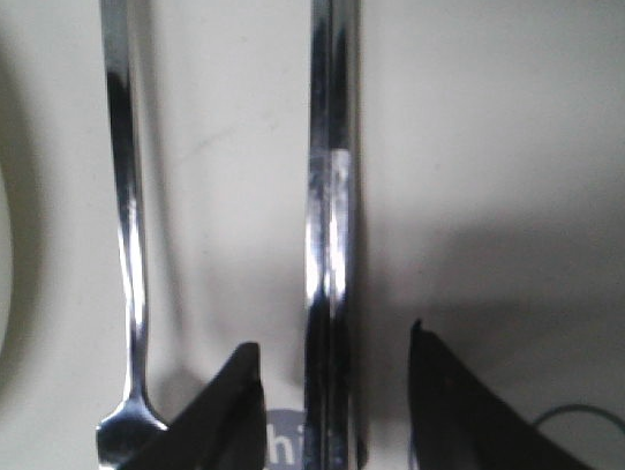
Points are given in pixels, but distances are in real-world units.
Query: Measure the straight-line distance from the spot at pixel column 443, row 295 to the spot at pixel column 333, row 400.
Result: Roughly 0.034 m
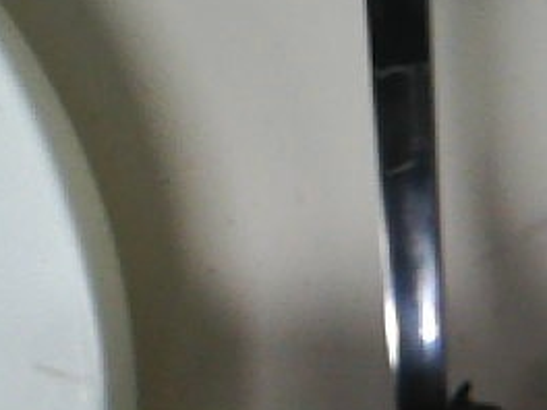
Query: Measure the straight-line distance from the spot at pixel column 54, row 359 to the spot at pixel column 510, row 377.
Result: Roughly 0.066 m
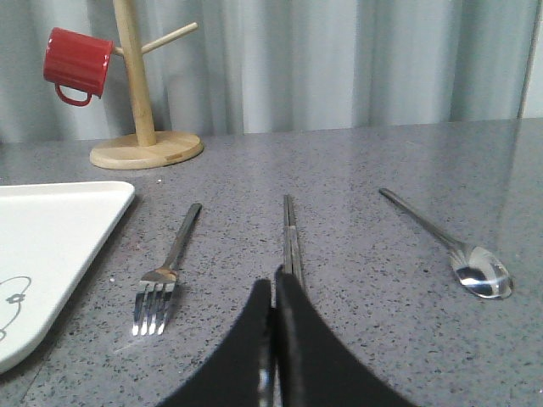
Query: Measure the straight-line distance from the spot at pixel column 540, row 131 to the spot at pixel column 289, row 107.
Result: Roughly 0.372 m
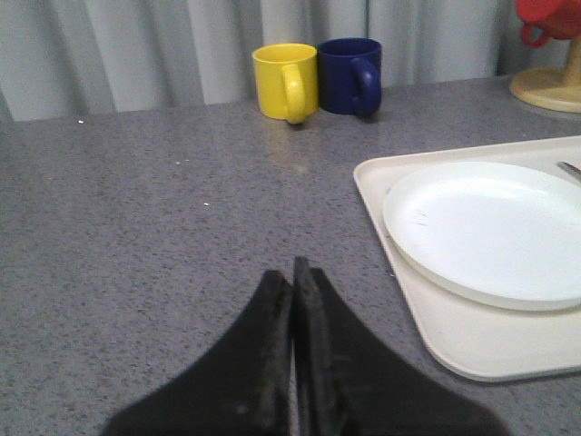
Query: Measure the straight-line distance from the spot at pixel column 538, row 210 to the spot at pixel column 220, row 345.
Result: Roughly 0.401 m
